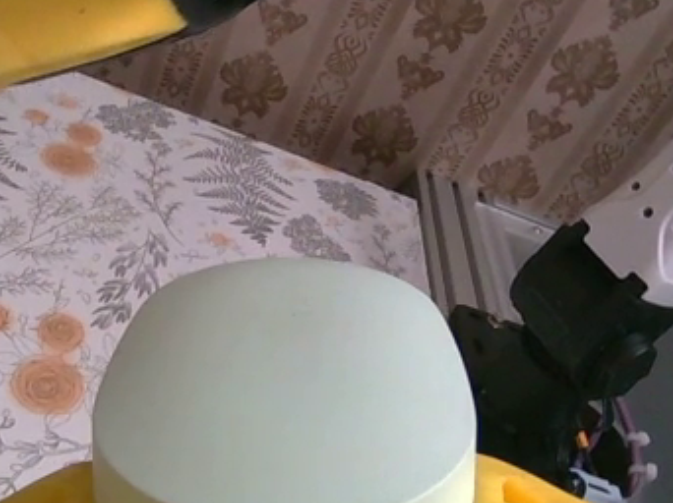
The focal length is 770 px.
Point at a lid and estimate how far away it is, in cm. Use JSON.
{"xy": [286, 421], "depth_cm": 7.0}
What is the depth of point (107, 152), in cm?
61.0
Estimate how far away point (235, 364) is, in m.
0.08
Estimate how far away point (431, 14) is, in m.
0.70
